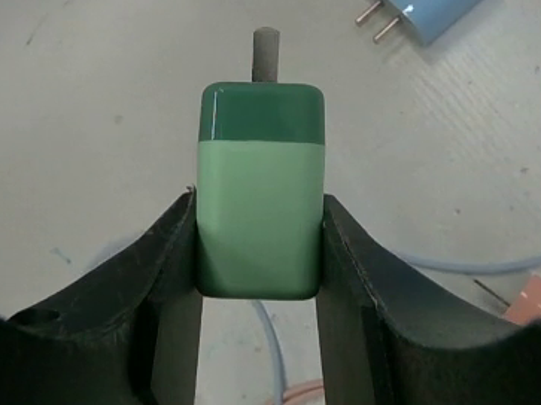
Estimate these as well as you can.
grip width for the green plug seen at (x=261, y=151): 1.0 in.
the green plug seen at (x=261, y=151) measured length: 1.7 in.
